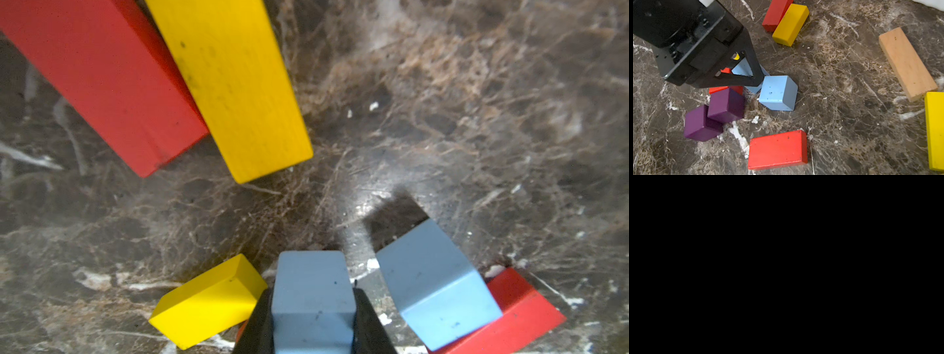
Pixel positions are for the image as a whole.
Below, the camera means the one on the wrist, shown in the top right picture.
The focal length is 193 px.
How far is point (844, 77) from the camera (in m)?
0.223
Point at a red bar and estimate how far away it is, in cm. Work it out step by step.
Position in the image: (778, 150)
Endpoints: (748, 153), (807, 146)
Apparent span = √((807 - 748)² + (153 - 146)²) = 59 px
True span ≈ 6.3 cm
Distance = focal length · true span / apparent span = 193 · 6.3 / 59 = 20.6 cm
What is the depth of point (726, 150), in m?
0.232
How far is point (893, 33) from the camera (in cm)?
21.1
